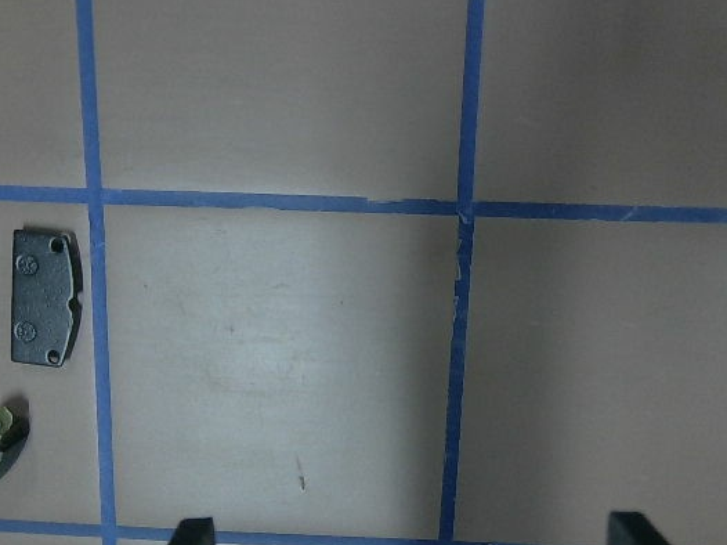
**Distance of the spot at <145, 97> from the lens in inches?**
around 16.0 inches

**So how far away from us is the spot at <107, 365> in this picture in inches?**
around 17.0 inches

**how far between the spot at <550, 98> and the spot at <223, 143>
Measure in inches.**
around 8.1 inches

